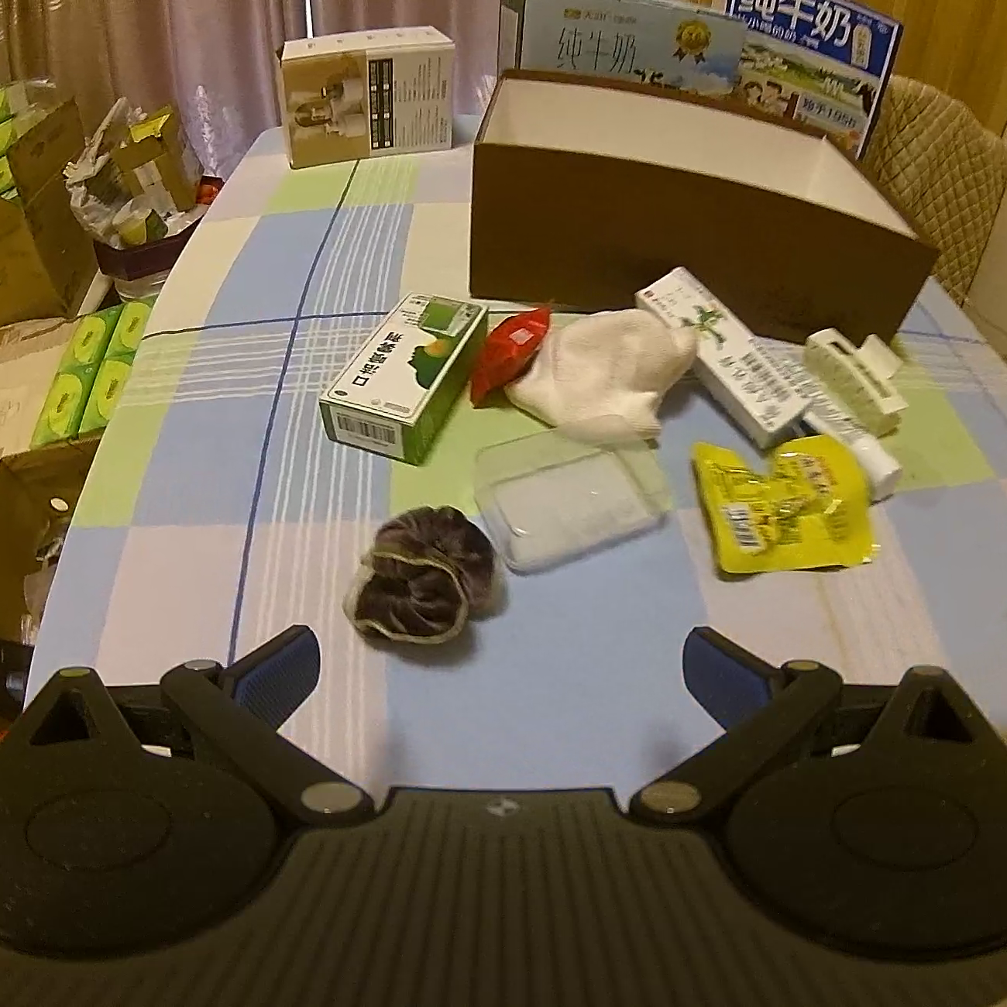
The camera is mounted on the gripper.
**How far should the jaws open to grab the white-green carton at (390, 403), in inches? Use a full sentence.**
The span of the white-green carton at (390, 403) from edge to edge is 2.4 inches.

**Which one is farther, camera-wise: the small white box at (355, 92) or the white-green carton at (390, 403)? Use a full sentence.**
Comparing the small white box at (355, 92) with the white-green carton at (390, 403), the object at greater depth is the small white box.

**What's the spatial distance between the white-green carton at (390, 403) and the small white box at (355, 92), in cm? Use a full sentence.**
The straight-line distance between the white-green carton at (390, 403) and the small white box at (355, 92) is 42.3 centimeters.

